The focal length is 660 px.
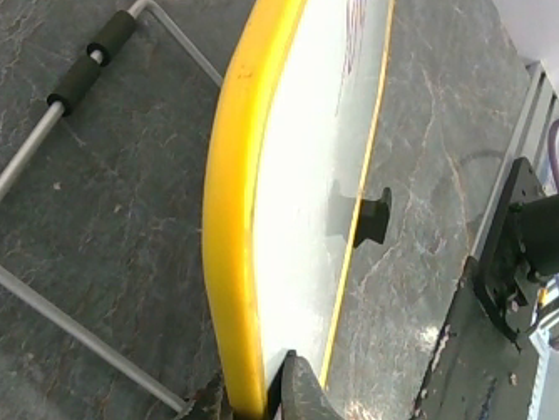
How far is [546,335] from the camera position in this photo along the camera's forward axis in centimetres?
54.7

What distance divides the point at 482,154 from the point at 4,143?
0.43 m

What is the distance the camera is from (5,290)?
0.697 ft

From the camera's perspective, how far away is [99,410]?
0.22 metres

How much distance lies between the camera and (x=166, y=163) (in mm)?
285

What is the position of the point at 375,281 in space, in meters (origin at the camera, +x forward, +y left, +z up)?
(0.381, -0.056, -0.042)

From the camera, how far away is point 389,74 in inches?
18.74

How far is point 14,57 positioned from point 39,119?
0.080 ft

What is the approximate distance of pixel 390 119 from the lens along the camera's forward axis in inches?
18.02

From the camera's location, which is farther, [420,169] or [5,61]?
[420,169]

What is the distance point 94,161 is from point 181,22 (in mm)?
99

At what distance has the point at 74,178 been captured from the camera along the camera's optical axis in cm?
24.7

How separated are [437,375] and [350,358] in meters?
0.09

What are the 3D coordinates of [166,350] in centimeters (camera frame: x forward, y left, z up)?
(25.2, 4.4, -5.5)

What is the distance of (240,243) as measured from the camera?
0.334 feet

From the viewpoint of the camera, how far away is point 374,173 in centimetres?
41.7

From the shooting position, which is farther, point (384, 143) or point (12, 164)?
point (384, 143)

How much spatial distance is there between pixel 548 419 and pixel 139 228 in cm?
39.0

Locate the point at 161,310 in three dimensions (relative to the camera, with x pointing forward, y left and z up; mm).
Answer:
(257, 47, -40)

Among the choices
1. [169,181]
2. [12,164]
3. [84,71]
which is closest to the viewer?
[12,164]

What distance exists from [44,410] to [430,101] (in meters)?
0.39

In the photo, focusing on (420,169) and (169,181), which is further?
(420,169)

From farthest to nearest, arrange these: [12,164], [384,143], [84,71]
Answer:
[384,143], [84,71], [12,164]
